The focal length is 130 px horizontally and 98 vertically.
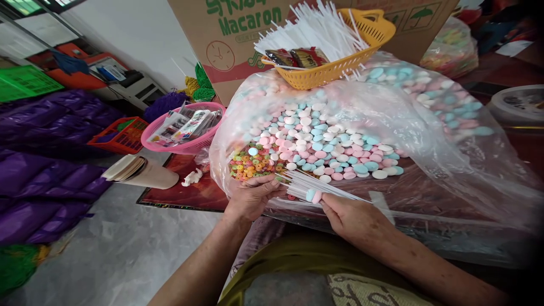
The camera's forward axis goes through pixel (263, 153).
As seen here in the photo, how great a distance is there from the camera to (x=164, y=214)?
1.123 meters

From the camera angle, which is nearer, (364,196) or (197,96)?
(364,196)

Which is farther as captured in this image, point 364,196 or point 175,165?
point 175,165

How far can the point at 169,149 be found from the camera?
0.392 m

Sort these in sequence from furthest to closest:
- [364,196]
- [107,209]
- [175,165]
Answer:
[107,209], [175,165], [364,196]

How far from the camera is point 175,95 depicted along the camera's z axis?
1716mm

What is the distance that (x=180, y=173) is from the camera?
44.4cm

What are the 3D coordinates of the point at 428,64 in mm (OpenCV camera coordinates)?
(474, -342, 384)

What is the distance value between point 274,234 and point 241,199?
0.210m

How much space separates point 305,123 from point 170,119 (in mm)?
415

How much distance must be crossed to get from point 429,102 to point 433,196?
27.3cm

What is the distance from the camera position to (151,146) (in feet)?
1.298

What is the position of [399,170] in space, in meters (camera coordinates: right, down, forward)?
(0.299, 0.047, 0.294)

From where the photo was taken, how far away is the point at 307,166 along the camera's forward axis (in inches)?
13.29

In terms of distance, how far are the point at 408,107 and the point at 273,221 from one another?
0.418m

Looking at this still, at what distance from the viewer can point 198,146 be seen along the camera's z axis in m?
0.396

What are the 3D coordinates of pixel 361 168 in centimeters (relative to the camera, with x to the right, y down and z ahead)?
(22.2, 4.1, 30.4)

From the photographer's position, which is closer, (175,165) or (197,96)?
(175,165)

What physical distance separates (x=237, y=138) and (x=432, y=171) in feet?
1.241

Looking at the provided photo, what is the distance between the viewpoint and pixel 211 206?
35.2 cm

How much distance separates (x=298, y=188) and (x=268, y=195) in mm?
86

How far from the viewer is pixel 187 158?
0.488 meters

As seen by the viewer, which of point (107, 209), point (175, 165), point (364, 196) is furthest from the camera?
point (107, 209)
